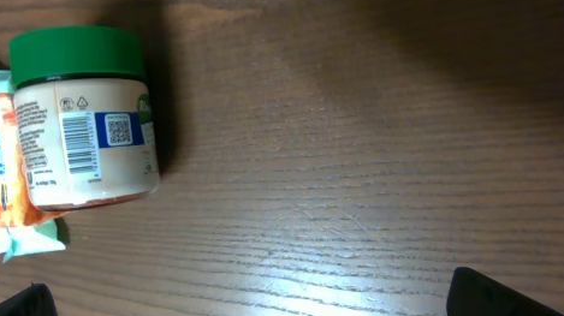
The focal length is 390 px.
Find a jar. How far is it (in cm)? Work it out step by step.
Position in the image: (81, 99)
Edges: (70, 27), (97, 204)
Apparent span = sqrt((97 - 70)^2 + (204 - 27)^2) = 179 px
True span: about 8.3 cm
Depth = focal length * true span / apparent span = 390 * 8.3 / 179 = 18.1 cm
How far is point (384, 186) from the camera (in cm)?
19.0
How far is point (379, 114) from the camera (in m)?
0.187
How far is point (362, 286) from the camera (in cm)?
19.9
